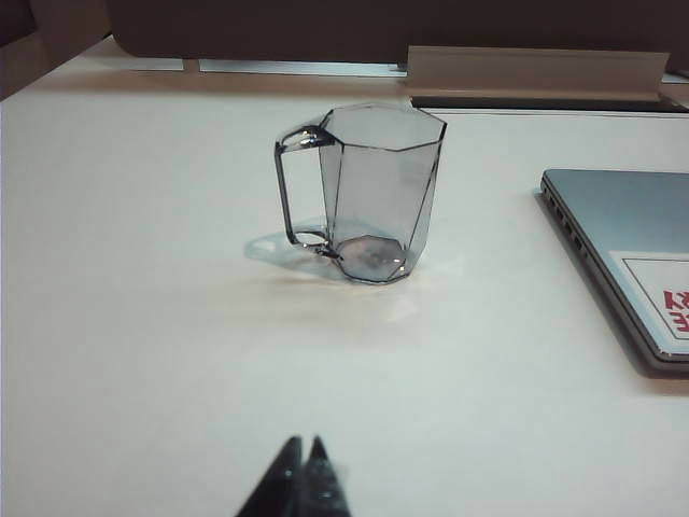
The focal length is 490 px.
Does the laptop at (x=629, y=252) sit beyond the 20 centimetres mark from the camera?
Yes

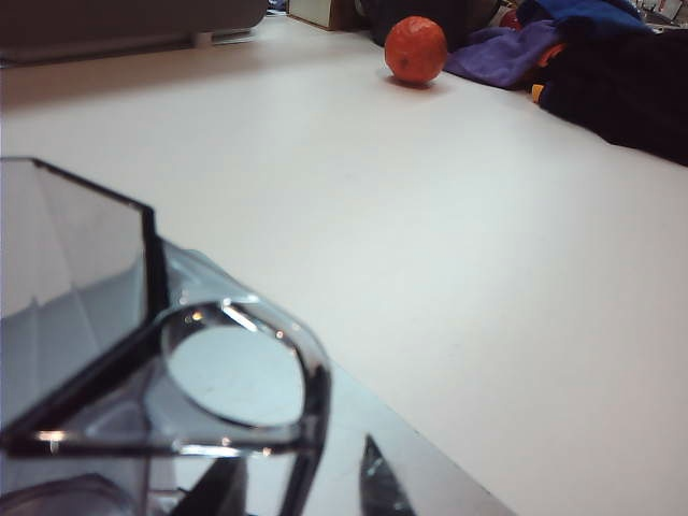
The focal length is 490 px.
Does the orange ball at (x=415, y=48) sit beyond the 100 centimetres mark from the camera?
No

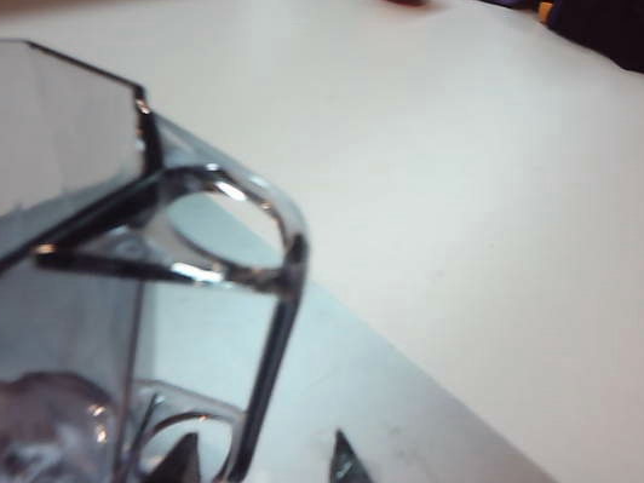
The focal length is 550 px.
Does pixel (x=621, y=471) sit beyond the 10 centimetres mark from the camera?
Yes

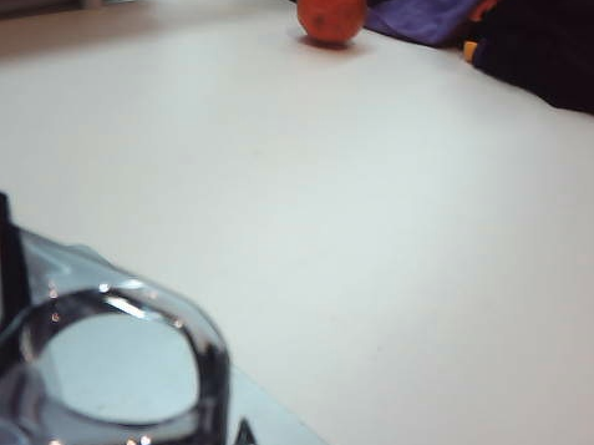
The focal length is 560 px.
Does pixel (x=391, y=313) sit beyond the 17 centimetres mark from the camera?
Yes

